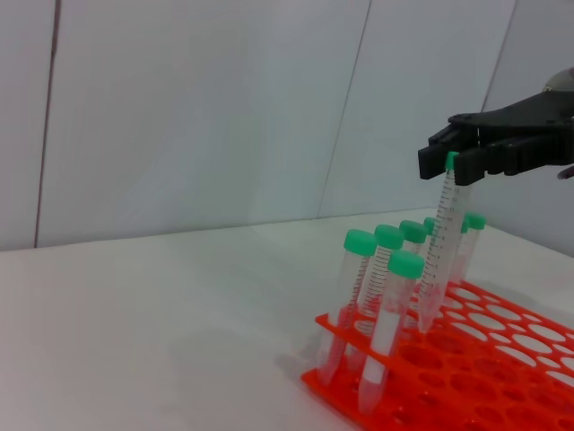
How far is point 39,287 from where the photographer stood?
44.3cm

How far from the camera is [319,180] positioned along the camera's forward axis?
0.766m

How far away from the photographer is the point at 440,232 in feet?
1.224

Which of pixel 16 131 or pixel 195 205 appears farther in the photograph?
pixel 195 205

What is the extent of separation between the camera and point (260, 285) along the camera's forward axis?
0.534 m

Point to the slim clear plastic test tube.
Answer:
(440, 248)

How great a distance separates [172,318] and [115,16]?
27.0cm

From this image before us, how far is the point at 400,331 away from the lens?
0.342 meters

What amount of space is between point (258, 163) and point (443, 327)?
0.341 meters

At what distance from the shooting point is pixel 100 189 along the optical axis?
1.780 ft

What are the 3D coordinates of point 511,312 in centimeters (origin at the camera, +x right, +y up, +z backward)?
(20.7, -8.6, -49.6)

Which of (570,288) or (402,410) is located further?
(570,288)

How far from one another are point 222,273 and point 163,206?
0.373 feet

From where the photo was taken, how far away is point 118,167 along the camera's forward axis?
54.7 centimetres

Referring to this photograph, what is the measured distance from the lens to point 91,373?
35.8cm

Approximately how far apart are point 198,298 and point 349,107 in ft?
1.257

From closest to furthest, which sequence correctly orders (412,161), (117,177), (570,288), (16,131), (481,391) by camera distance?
(481,391) < (16,131) < (117,177) < (570,288) < (412,161)

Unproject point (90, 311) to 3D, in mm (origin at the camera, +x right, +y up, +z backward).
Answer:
(-148, -72, -427)
